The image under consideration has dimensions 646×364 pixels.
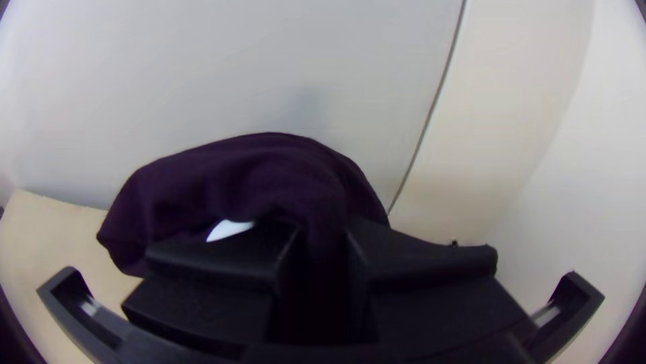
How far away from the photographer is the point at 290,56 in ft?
1.108

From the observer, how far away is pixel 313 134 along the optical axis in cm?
43.5

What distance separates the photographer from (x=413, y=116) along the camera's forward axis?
0.464 meters

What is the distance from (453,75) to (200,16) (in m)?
0.481

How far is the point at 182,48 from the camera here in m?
0.283

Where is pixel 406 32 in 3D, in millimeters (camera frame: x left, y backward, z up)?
(-146, -348, 216)

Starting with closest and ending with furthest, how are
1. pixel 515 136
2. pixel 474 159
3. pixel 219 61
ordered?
pixel 219 61, pixel 515 136, pixel 474 159

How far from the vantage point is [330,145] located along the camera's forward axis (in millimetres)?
458

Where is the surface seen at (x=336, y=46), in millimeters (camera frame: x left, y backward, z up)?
(-21, -344, 173)

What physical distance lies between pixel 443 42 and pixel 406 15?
103 mm

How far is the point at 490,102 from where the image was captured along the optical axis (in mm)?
381

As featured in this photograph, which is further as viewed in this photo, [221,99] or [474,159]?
[474,159]

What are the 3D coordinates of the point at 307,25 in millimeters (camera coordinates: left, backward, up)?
(25, -314, 196)

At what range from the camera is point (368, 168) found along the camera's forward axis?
1.716 feet

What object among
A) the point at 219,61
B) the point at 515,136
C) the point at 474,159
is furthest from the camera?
the point at 474,159

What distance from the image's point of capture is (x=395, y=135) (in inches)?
19.03

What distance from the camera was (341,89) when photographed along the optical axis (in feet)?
1.286

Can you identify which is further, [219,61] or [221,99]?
[221,99]

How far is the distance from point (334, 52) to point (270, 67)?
10.6 cm

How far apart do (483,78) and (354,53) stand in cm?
28.3

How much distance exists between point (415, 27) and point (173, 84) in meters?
0.429

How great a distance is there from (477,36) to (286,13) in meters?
0.384

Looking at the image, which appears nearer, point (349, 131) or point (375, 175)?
point (349, 131)
